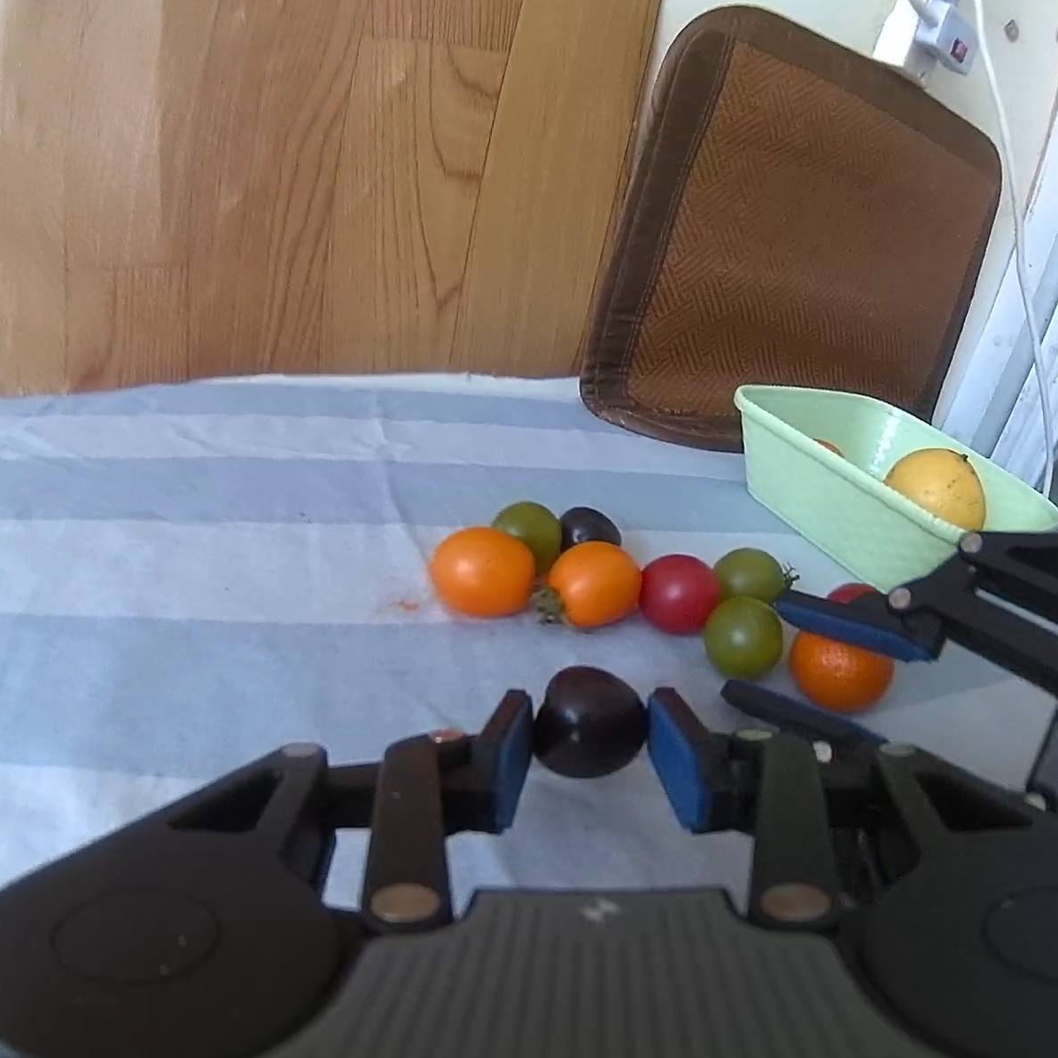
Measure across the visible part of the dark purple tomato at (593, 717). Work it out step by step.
Real size ~ 2.6 cm
Edges: (574, 778), (609, 671)
Apparent size = sqrt((609 - 574)**2 + (778 - 671)**2) = 113 px
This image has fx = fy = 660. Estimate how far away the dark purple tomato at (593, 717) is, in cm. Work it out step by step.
Depth = focal length * real size / apparent size = 660 * 2.6 / 113 = 15.2 cm
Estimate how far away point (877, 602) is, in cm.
18.7
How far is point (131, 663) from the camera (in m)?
0.164
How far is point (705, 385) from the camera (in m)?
0.488
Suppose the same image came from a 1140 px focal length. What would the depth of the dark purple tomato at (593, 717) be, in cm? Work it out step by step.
Depth = focal length * real size / apparent size = 1140 * 2.6 / 113 = 26.2 cm
